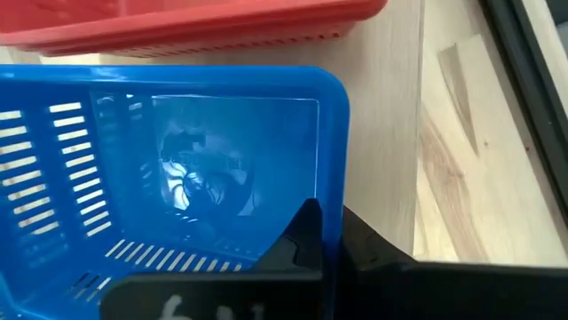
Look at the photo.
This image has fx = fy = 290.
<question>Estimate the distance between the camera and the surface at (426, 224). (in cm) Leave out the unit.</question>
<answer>28.6</answer>
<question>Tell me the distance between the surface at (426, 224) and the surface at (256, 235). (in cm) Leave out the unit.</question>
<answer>19.3</answer>
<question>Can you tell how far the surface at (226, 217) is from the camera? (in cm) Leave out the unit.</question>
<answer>18.3</answer>
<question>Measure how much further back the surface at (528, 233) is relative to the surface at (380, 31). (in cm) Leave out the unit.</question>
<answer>12.0</answer>
